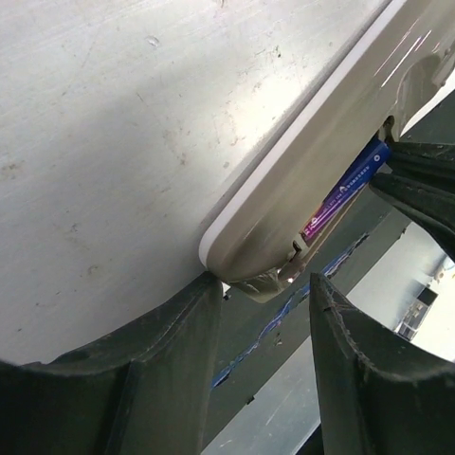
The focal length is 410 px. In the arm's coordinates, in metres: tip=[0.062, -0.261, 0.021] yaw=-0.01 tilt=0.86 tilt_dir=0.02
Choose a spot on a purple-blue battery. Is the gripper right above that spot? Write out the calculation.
Purple-blue battery: at (373, 155)
Going straight down, the gripper lands at: (264, 279)
Gap right in the picture: about 0.048 m
Gap up in the picture: about 0.033 m
Picture right, in the arm's axes = (cos(yaw), sin(yaw)) = (cos(-0.01), sin(-0.01)) = (1.000, -0.010)
Picture up, in the arm's axes = (-sin(yaw), cos(yaw)) = (0.010, 1.000)
Move = gap right * picture right + gap up * picture up = 0.048 * (1.000, -0.010) + 0.033 * (0.010, 1.000) = (0.048, 0.033) m
Goal = tip + move = (0.062, -0.261) + (0.048, 0.033) = (0.110, -0.228) m
Length of the move = sqrt(0.048^2 + 0.033^2) = 0.058 m
Lined up (within 0.02 m)? 0.058 >= 0.02, so no
